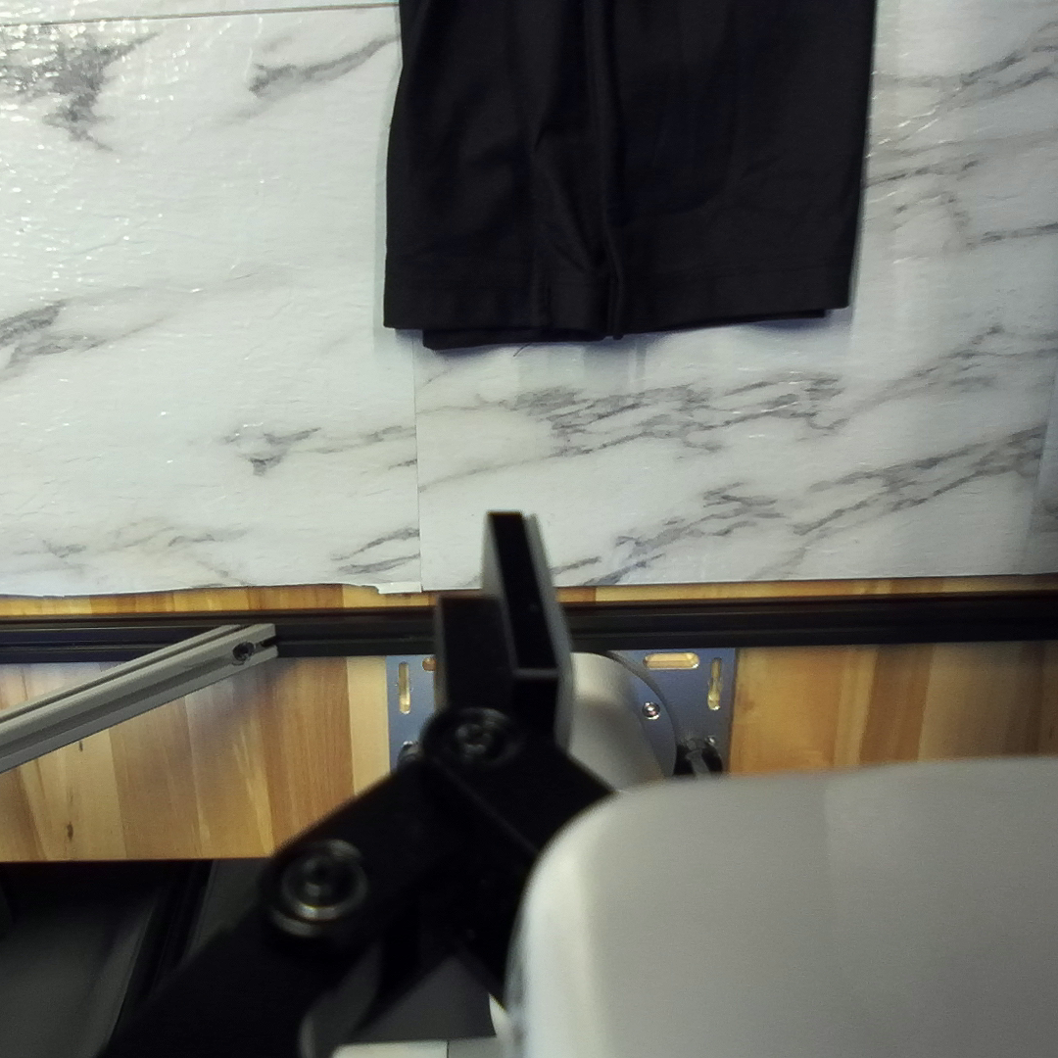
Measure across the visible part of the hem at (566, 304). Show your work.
Physical size ≈ 21.2 cm
Edges: (384, 308), (850, 298)
Apparent size = √((850 - 384)² + (308 - 298)²) = 466 px
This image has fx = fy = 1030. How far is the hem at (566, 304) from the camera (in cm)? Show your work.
Distance from the camera = focal length × physical size / apparent size = 1030 × 21.2 / 466 = 46.9 cm
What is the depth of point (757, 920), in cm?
6.9
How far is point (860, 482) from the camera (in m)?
0.514
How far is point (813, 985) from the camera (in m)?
0.064
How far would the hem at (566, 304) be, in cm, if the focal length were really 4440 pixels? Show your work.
Distance from the camera = focal length × physical size / apparent size = 4440 × 21.2 / 466 = 202.0 cm
